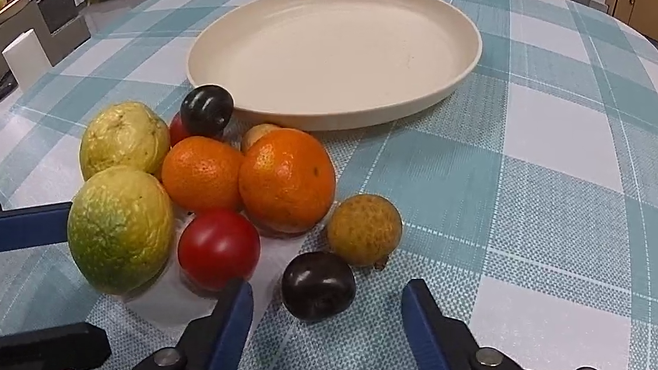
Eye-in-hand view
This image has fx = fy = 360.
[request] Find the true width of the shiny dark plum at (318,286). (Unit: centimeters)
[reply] roughly 2.7 centimeters
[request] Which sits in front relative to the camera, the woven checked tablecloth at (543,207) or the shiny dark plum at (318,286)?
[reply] Closer: the shiny dark plum
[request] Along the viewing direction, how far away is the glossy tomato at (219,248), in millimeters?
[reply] Roughly 129 millimeters from the viewpoint.
